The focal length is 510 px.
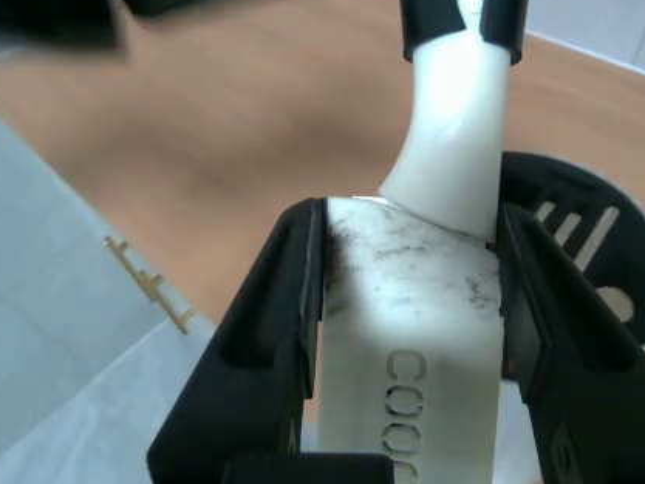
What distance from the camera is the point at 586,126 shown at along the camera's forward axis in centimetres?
58.3

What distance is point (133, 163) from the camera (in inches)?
26.53

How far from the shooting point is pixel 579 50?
672 mm

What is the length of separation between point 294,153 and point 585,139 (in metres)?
0.35

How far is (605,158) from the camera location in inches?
21.48

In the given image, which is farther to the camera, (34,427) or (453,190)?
(34,427)

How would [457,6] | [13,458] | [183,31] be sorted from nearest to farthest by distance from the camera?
[457,6], [183,31], [13,458]

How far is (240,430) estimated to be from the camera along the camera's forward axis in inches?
2.93

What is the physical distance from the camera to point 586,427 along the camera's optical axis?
70mm

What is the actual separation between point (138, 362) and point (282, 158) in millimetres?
1010

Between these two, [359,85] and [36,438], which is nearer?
[359,85]

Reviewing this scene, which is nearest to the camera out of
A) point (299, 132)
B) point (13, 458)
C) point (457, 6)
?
point (457, 6)

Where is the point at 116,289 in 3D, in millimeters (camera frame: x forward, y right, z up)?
(1258, -484, -112)

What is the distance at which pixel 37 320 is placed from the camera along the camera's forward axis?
114.9 cm

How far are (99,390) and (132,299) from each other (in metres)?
0.29

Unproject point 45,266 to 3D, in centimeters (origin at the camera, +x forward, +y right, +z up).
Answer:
(109.6, -56.3, -4.9)

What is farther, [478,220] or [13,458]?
[13,458]

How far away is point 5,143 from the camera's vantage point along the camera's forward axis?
92.6cm

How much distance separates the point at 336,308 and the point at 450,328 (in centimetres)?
2.8

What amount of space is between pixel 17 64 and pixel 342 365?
978mm

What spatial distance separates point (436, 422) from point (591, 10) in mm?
692

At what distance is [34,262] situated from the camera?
3.524 ft

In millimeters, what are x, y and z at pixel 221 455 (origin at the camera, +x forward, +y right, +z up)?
(72, -14, -29)
